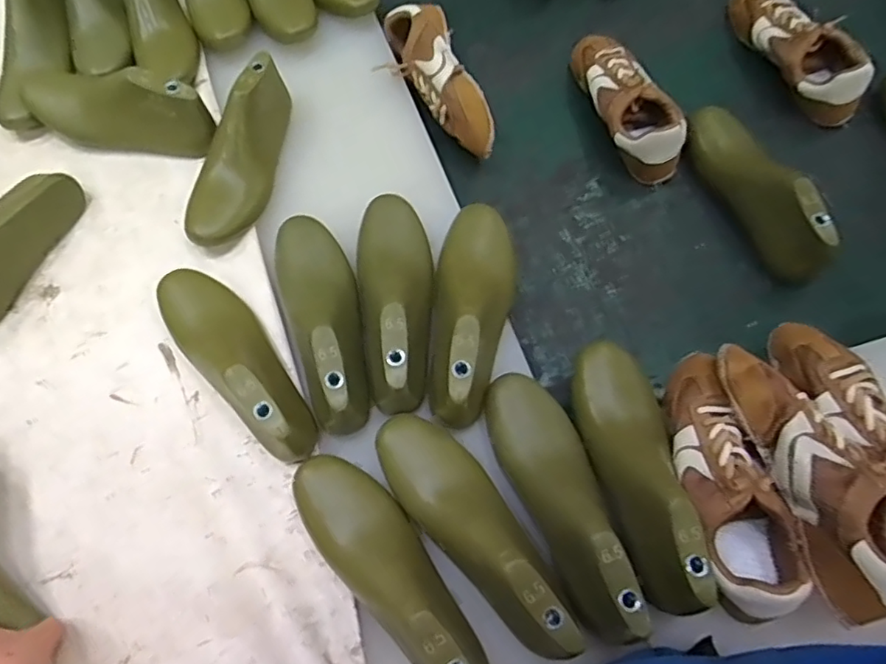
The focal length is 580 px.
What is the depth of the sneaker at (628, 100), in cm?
73.2
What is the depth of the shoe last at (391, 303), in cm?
58.0
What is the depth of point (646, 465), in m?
0.469
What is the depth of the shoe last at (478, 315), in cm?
56.5
